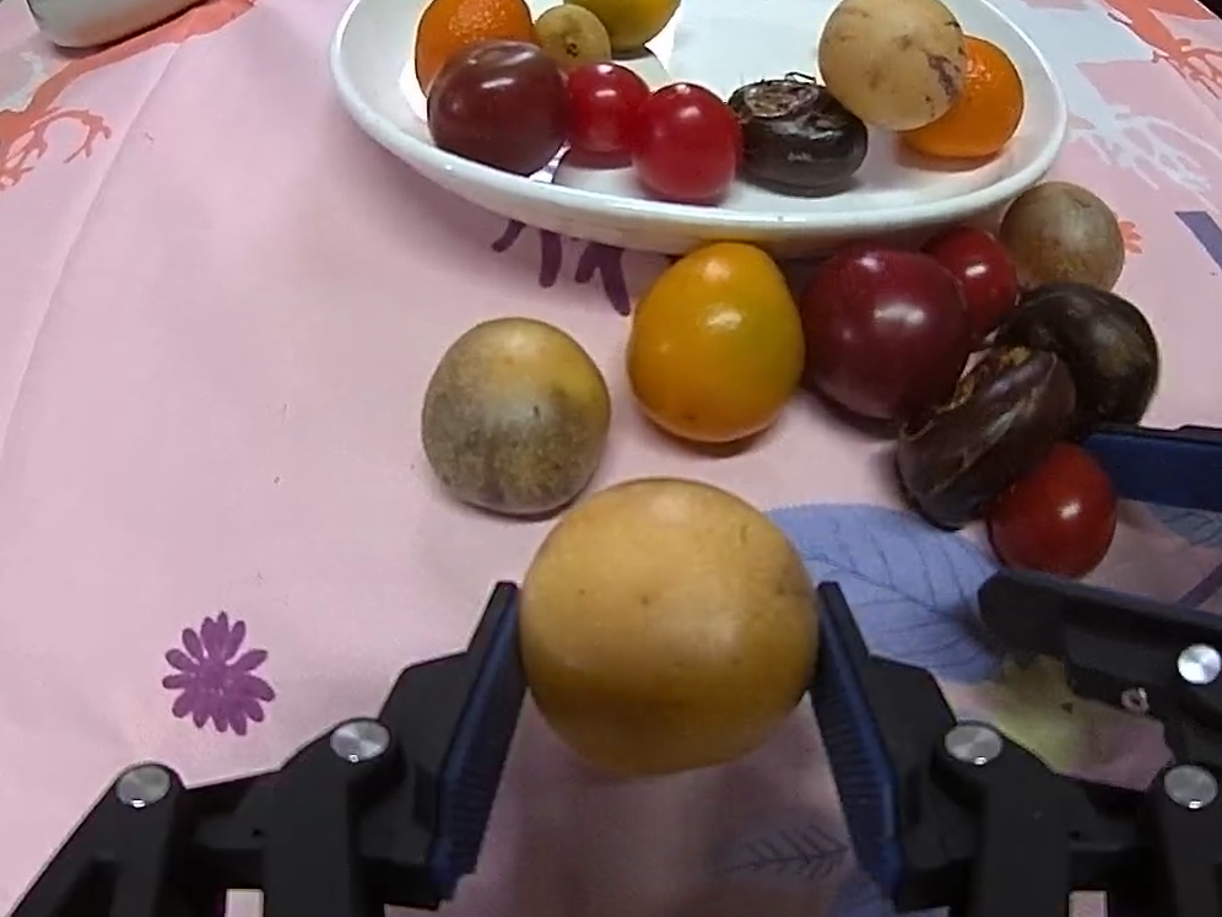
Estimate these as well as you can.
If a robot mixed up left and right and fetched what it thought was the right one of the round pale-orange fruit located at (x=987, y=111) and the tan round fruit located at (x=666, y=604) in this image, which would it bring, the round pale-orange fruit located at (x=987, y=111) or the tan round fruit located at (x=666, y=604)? the tan round fruit
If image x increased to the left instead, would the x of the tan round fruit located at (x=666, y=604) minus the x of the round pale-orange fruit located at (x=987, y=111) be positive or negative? positive
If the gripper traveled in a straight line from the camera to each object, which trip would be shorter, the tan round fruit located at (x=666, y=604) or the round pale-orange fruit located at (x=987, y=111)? the tan round fruit
